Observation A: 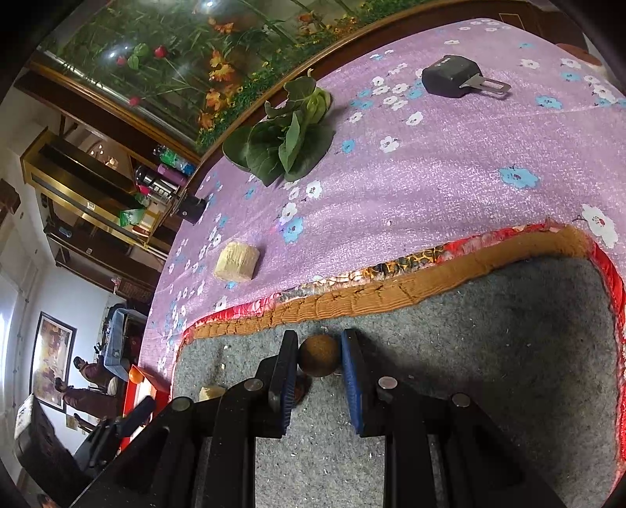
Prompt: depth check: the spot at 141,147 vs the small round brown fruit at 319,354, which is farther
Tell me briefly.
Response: That's the spot at 141,147.

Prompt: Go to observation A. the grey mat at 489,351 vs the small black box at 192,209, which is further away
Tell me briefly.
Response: That's the small black box.

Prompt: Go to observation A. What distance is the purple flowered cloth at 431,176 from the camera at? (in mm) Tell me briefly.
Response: I'd estimate 131 mm.

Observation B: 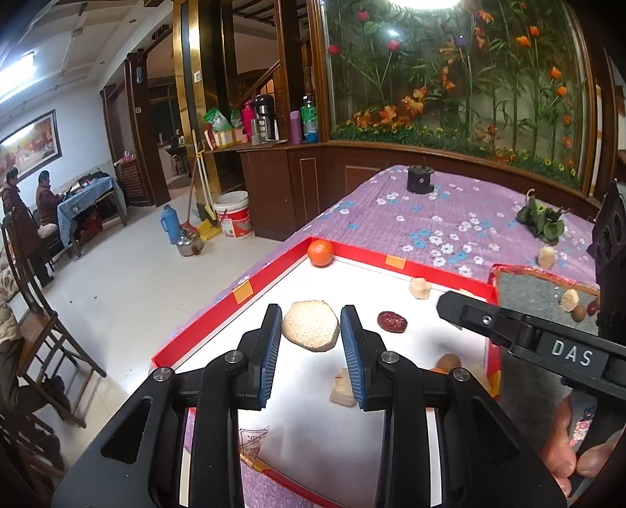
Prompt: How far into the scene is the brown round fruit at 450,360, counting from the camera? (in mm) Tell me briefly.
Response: 161 mm, roughly.

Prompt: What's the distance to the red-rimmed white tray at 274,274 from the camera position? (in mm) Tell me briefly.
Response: Maybe 288 mm.

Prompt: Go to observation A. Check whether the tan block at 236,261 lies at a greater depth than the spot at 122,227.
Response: No.

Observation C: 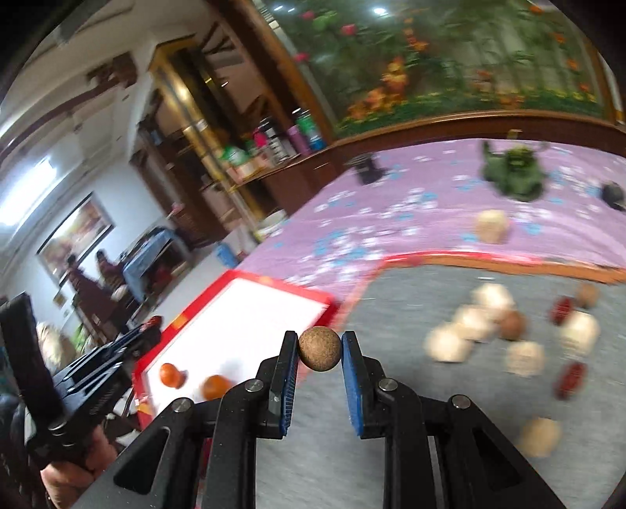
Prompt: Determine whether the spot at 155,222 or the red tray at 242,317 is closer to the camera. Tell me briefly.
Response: I'd say the red tray at 242,317.

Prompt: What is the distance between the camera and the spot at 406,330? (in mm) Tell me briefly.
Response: 198 mm from the camera.

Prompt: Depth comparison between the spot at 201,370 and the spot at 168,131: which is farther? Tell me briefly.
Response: The spot at 168,131 is further.

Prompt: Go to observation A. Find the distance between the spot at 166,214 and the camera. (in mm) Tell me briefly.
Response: Maybe 1445 mm.

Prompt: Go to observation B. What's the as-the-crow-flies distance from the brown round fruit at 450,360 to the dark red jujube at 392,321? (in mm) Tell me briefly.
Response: Somewhere around 68 mm.

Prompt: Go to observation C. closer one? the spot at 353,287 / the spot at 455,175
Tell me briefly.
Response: The spot at 353,287, it seems.

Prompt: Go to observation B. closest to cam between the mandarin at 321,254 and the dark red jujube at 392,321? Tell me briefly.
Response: The dark red jujube, it seems.

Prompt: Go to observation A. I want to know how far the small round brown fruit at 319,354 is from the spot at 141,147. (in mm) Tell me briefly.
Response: Around 1806 mm, point to point.

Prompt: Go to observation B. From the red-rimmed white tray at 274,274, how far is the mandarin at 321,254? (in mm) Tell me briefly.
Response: Looks like 65 mm.

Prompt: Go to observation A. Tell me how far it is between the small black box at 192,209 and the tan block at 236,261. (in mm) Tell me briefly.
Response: Around 354 mm.

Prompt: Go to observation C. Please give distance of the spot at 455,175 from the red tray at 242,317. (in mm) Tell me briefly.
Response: ~454 mm

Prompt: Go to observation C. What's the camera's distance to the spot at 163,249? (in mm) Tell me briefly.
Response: It's about 3209 mm away.

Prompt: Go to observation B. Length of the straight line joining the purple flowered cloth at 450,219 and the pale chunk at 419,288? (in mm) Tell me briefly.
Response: 253 mm

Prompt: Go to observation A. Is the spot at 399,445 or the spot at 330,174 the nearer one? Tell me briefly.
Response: The spot at 399,445 is in front.

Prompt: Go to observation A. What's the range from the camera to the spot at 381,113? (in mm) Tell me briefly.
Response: I'd estimate 198 mm.

